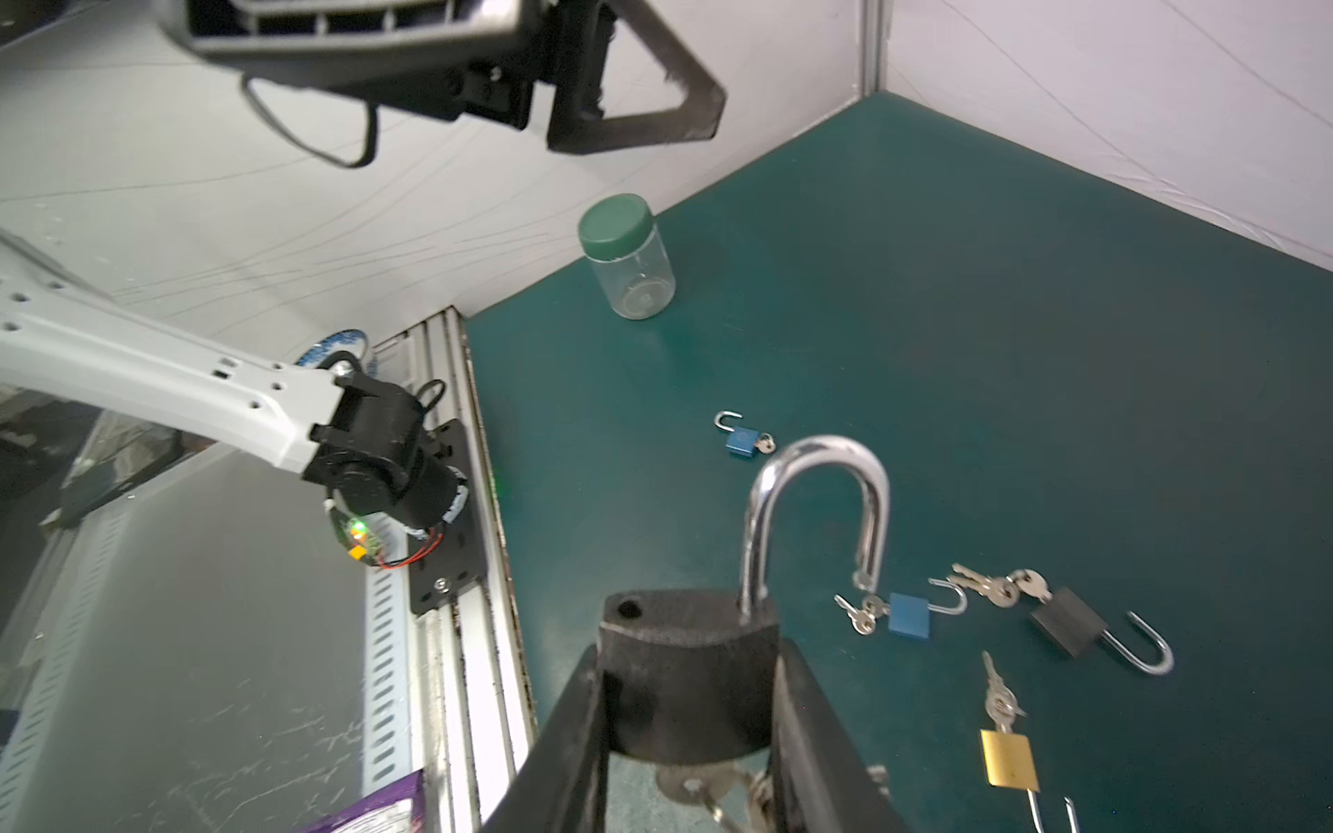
Looking at the image, the gold padlock is positioned relative to the green lid in this vertical direction: down.
toward the gold padlock, the camera-relative depth direction for the green lid: closer
To reach the gold padlock, the green lid would have to move horizontally in the image, toward the right.
